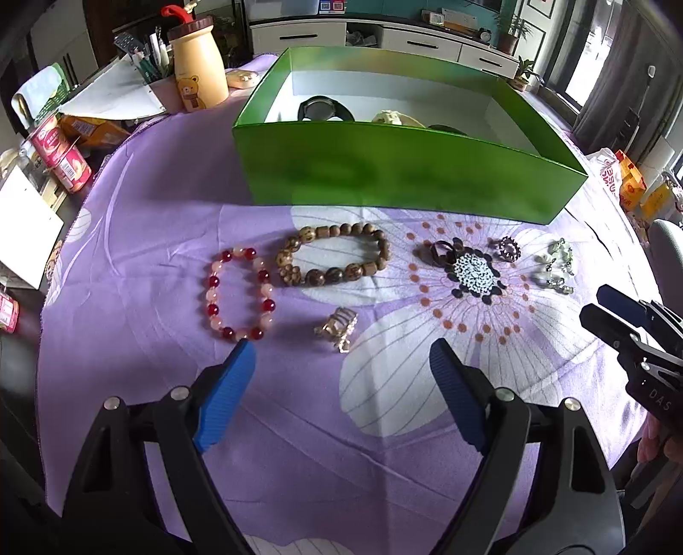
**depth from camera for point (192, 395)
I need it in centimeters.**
7 cm

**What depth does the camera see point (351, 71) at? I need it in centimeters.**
25 cm

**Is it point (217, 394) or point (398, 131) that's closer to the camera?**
Point (217, 394)

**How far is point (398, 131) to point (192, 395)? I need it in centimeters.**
16 cm

